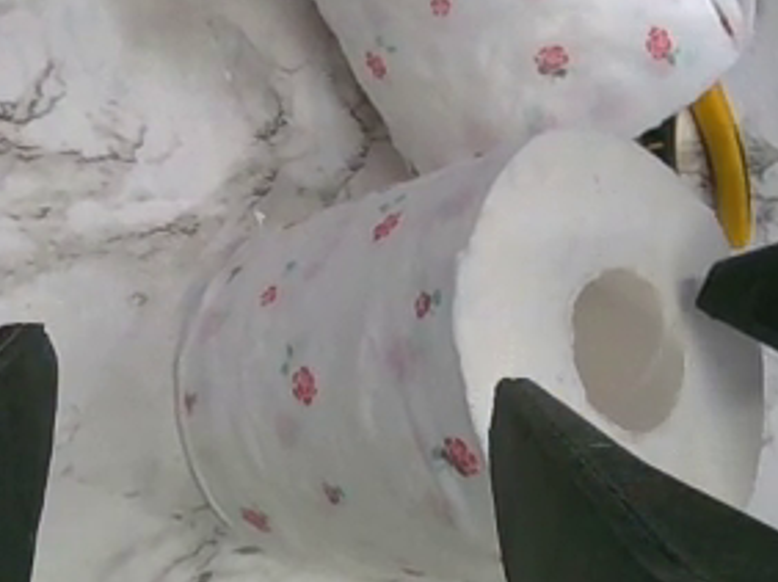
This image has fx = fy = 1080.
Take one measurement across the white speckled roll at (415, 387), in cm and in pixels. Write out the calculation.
True size ≈ 14.0 cm
Opposite edges: (188, 457), (692, 304)
Size in pixels = √((692 - 188)² + (457 - 304)²) = 527 px
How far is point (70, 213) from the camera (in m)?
0.297
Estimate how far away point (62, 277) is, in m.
0.292
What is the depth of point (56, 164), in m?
0.297
